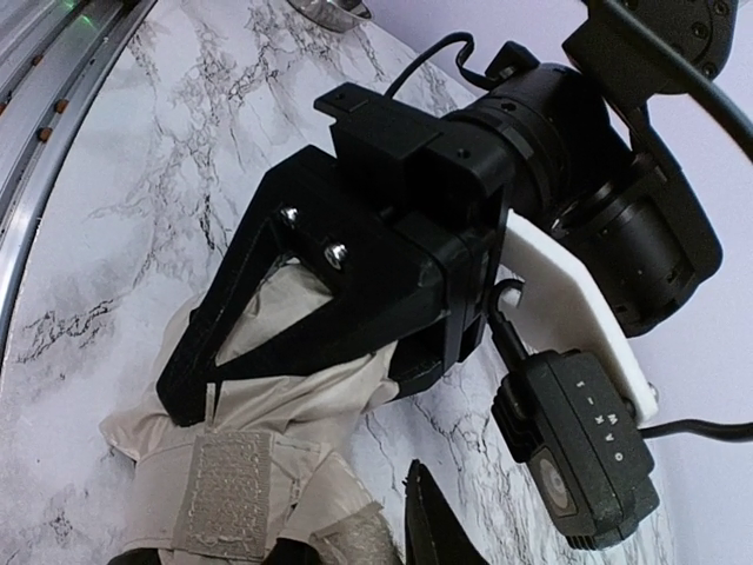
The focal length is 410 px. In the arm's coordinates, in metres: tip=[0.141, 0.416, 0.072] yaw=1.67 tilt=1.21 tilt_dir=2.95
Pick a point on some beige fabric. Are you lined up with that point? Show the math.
Beige fabric: at (304, 418)
Where the gripper would land, going straight down: (268, 502)
Offset right in the picture ≈ -0.020 m (measured parallel to the ground, though from here the point appears right of the landing spot)
Offset up in the picture ≈ 0.014 m
Picture right, in the arm's axes = (cos(yaw), sin(yaw)) = (cos(1.67), sin(1.67)) = (-0.099, 0.995)
Picture up, in the arm's axes = (-sin(yaw), cos(yaw)) = (-0.995, -0.099)
Move = offset right * picture right + offset up * picture up = -0.020 * (-0.099, 0.995) + 0.014 * (-0.995, -0.099) = (-0.012, -0.021) m
New position = tip + move = (0.141, 0.416) + (-0.012, -0.021) = (0.129, 0.395) m
Distance to move = sqrt((-0.012)^2 + (-0.021)^2) = 0.024 m
Lined up (within 0.02 m)? 0.024 >= 0.02, so no
